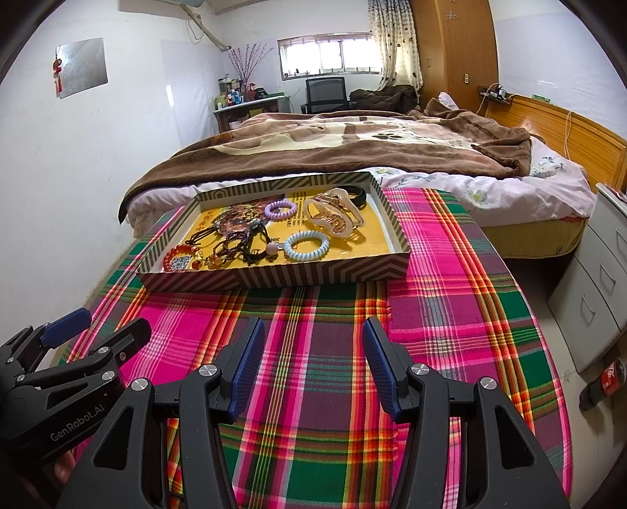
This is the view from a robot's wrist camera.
> Compute the depth of point column 175, row 342 in camera coordinates.
Approx. 20.8 cm
> How far does point column 340, row 257 lie from the point of view of this shot?
Approx. 27.5 cm
> distance from camera to point column 277, row 188?
Approx. 41.5 cm
> Point column 426, row 168 and point column 232, row 240: which of them is farther from the lens?
Point column 426, row 168
> Please report the distance between the lens and point column 396, row 100.
Approx. 184.9 cm
> How far away does point column 305, row 304 sit from the point where this was shot?
Approx. 23.4 cm
> How far is point column 277, row 188 located from point column 426, row 168?
Approx. 49.4 cm
